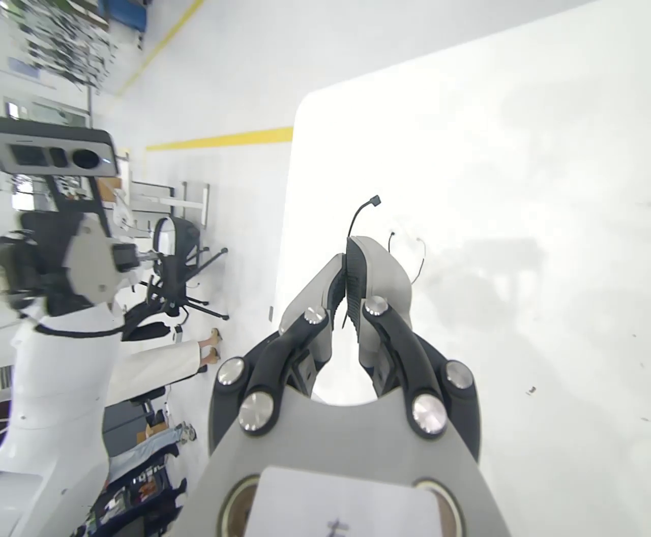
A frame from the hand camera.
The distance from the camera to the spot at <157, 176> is 3.42 metres.
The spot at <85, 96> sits 4.95 metres from the camera.
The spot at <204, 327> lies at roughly 2.37 metres from the camera.
